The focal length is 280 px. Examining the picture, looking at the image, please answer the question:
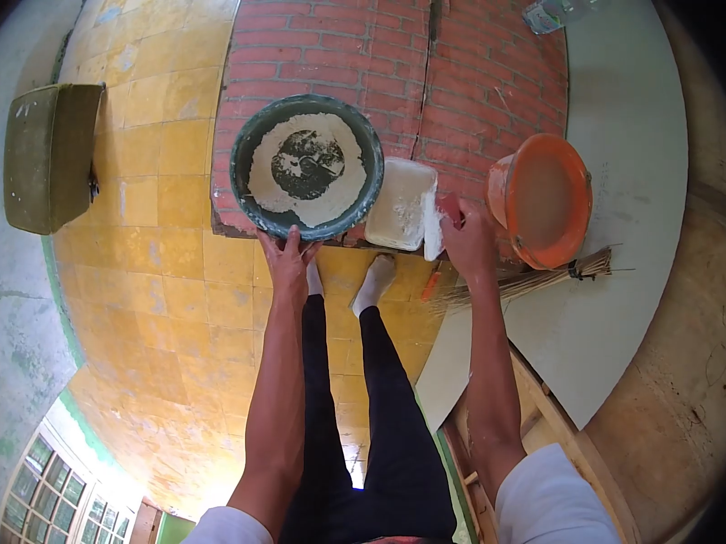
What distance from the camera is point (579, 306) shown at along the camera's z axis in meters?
0.494

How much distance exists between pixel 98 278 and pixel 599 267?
1713 mm

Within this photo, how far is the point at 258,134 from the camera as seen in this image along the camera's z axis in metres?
0.414

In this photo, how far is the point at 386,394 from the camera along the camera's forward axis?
63.7 cm

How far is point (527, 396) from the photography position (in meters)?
0.613

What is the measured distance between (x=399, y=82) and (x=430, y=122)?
0.335ft

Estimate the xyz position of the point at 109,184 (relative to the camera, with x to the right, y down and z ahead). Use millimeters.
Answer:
(-975, -364, 704)

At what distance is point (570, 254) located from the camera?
458mm

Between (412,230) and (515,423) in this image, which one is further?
(412,230)

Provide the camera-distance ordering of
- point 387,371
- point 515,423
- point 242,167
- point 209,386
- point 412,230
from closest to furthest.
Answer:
point 515,423
point 242,167
point 412,230
point 387,371
point 209,386

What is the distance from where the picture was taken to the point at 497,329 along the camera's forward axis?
0.350 m

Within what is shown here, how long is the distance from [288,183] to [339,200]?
103 mm

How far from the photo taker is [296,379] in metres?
0.363

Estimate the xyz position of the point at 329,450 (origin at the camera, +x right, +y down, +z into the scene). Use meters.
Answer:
(-0.062, 0.362, 0.479)

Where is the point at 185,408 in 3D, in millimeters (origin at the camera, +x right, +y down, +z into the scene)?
(-972, 755, 1177)

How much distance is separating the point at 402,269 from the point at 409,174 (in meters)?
0.570

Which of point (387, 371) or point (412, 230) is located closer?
point (412, 230)

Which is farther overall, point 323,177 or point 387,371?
point 387,371

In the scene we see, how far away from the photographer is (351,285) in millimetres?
1048

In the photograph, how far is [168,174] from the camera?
77.6cm

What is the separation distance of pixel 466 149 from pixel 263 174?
0.412m

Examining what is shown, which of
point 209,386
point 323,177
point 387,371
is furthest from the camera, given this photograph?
point 209,386

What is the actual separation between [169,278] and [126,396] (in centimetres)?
99.5
